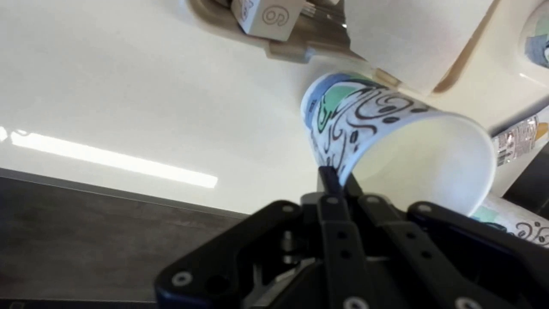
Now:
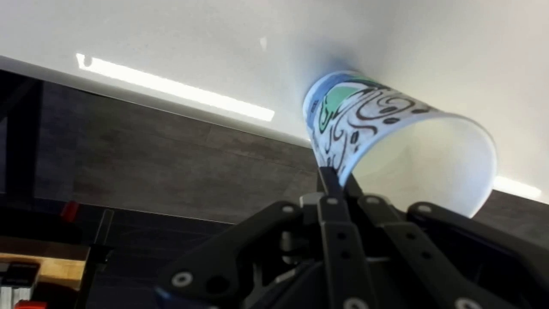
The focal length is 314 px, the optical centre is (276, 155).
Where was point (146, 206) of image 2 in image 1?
[68, 293]
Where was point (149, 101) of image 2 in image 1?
[64, 185]
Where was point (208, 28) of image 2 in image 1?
[125, 117]
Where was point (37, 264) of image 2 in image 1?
out of view
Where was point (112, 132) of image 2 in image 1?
[31, 210]
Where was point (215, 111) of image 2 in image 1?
[134, 191]
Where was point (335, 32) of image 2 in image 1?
[244, 118]
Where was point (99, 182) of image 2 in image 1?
[11, 269]
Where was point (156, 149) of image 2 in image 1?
[84, 226]
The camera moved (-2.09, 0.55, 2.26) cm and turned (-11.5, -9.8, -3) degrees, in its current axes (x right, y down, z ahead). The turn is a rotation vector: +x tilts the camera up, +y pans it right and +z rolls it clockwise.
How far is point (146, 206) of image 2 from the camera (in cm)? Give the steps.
In image 1: (68, 293)
Lens distortion: small
Without the rotation = (68, 293) rotated by (11.5, 9.8, 3) degrees = (143, 206)
Disparity in x = 143 - 146 = -3 px, too small to triangulate
Estimated depth ≈ 146.9 cm
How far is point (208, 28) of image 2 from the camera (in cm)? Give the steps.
In image 1: (125, 117)
Lens distortion: small
Without the rotation = (125, 117) rotated by (11.5, 9.8, 3) degrees = (185, 49)
Disparity in x = 185 - 208 = -23 px
Pixels from centre = 185 - 276 = -91 px
Depth = (focal length × move right - pixels from centre × move ahead) / disparity = (314 × (-2.09) - (-91) × 2.26) / (-23) = (-656.26 - (-205.66)) / (-23) = -450.6 / (-23) = 19.6 cm
